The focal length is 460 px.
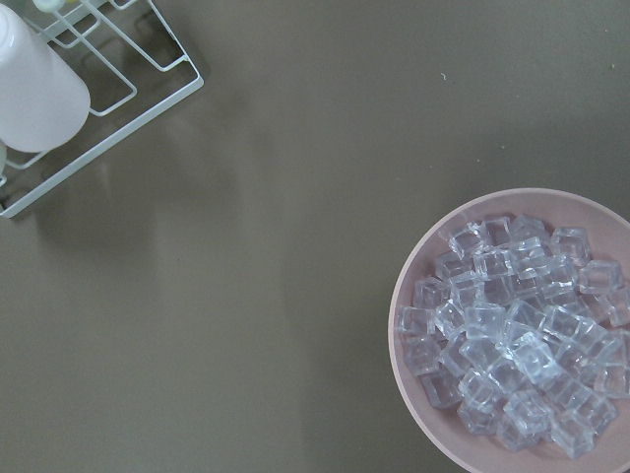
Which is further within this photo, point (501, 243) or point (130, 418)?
point (130, 418)

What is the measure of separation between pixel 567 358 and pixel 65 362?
41.9cm

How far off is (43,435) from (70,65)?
34.6 cm

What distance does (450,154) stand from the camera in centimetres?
41.8

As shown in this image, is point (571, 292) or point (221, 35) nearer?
point (571, 292)

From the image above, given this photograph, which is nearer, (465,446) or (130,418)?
(465,446)

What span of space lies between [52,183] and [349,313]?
0.991ft

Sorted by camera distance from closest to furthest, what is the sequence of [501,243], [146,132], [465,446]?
[465,446], [501,243], [146,132]

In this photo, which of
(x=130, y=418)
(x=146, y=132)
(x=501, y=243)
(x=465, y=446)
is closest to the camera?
(x=465, y=446)

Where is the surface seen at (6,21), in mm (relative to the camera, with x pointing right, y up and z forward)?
(-190, 134, 279)

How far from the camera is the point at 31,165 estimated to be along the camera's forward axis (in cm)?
43.4

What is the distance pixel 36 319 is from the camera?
41.9 centimetres

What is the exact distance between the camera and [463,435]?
34.4 centimetres

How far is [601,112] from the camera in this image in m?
0.42

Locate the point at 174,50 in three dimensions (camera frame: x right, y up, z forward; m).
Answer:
(-0.135, 0.181, 0.439)

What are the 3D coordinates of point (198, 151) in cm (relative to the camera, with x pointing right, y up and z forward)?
(-11.0, 8.2, 42.9)

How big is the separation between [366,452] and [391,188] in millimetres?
232

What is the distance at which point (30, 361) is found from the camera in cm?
41.5

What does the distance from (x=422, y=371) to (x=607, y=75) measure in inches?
12.60

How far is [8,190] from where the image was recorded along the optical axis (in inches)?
17.02

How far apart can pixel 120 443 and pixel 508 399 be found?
12.88 inches

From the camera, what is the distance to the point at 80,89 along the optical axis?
13.56 inches

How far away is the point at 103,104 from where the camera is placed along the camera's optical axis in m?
0.44
